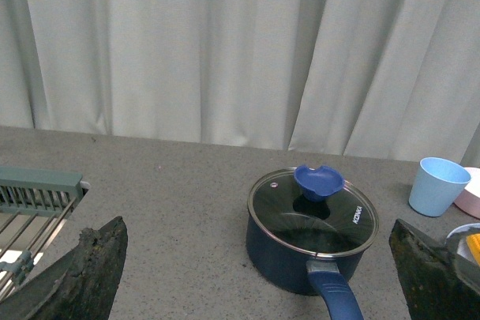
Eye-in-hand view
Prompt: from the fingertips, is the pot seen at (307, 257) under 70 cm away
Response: yep

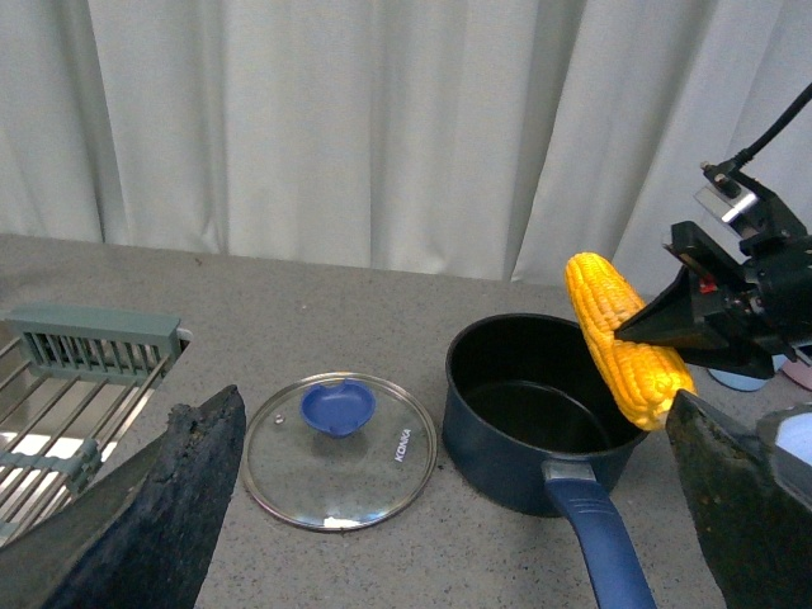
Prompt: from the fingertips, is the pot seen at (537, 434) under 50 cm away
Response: yep

